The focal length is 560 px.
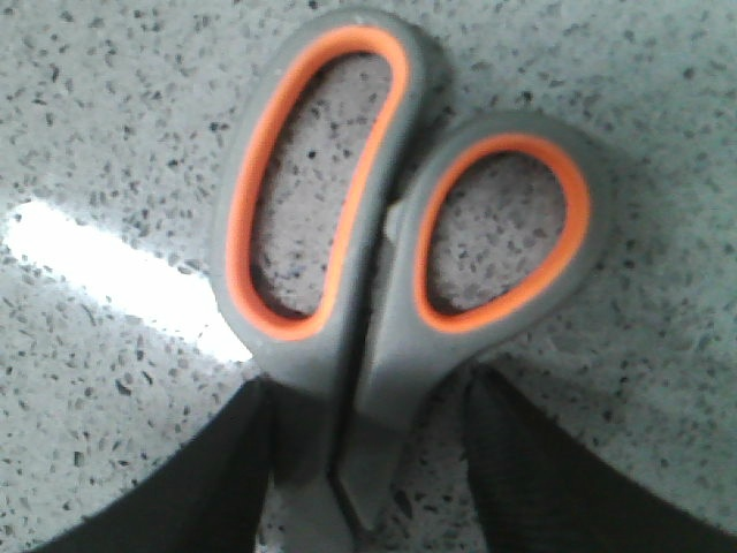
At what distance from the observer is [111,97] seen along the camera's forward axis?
12.5cm

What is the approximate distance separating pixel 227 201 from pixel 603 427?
0.096 m

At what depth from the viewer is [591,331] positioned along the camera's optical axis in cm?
12.5

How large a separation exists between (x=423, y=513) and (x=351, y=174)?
0.078 m

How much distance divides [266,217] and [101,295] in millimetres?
41

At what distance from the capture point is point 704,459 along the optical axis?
0.414 ft

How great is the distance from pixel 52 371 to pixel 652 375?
5.30 inches

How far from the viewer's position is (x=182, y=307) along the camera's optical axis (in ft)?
0.418

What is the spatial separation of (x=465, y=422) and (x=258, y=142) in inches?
2.79

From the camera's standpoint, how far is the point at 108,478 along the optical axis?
0.427ft

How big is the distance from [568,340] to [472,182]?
4.1cm

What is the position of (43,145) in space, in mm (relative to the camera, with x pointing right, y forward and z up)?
(-73, 126, 26)

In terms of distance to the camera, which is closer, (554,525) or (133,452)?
(554,525)

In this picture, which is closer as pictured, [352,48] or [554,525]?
[554,525]

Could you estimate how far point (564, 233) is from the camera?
0.116 metres

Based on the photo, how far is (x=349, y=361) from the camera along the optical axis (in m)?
0.118

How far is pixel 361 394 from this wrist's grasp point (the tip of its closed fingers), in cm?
0.6

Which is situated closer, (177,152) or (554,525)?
(554,525)

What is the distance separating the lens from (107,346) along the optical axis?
0.422 feet

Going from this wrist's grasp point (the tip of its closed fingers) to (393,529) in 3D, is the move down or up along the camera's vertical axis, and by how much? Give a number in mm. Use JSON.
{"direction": "down", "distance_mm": 29}

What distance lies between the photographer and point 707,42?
0.399 feet

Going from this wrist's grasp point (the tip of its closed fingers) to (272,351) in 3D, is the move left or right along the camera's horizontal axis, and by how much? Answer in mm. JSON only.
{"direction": "left", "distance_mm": 22}

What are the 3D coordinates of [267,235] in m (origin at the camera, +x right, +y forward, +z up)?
(-0.023, 0.125, 0.006)

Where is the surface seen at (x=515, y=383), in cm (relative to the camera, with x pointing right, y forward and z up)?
(3.2, 12.7, -2.7)

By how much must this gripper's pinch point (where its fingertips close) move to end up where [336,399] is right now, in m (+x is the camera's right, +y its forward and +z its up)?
(-0.008, 0.000, 0.004)
